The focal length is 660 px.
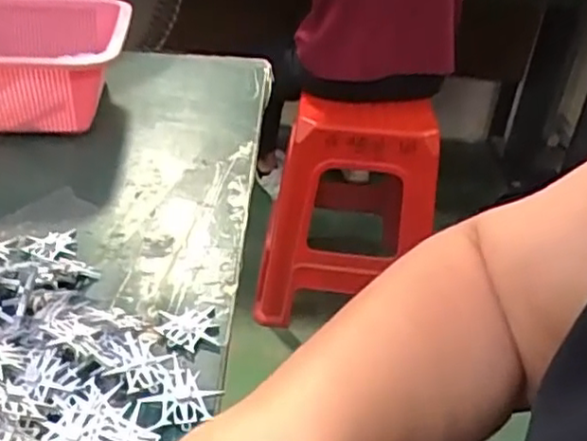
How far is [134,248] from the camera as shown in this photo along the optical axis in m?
0.44

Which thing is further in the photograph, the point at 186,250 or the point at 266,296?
the point at 266,296

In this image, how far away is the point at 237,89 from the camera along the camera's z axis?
0.72 metres

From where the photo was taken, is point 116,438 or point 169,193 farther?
point 169,193

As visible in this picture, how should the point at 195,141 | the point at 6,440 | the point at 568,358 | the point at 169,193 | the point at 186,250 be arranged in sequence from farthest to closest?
the point at 195,141 → the point at 169,193 → the point at 186,250 → the point at 6,440 → the point at 568,358

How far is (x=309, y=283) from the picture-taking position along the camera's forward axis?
1461 millimetres

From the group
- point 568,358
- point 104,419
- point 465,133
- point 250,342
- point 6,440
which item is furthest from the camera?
point 465,133

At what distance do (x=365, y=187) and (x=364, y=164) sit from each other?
0.36 meters

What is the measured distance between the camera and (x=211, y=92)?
2.377 ft

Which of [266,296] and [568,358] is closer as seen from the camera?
[568,358]

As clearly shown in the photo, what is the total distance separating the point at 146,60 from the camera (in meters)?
0.75

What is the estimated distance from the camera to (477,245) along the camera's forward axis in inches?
13.13

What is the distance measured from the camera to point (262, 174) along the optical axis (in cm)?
189.8

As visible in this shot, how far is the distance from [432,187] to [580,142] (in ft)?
2.11

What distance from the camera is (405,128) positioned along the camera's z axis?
137.4 cm

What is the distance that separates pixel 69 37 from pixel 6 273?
0.38 metres

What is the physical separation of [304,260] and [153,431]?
1123 millimetres

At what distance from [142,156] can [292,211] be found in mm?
881

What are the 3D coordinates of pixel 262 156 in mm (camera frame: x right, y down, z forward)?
(-89, -183, 1884)

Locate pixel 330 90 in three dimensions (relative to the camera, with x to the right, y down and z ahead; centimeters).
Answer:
(7.3, -26.0, 133.7)

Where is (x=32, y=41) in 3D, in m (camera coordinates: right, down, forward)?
(-0.284, -0.195, 0.694)

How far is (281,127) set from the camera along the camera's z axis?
2272 mm

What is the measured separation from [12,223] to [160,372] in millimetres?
196
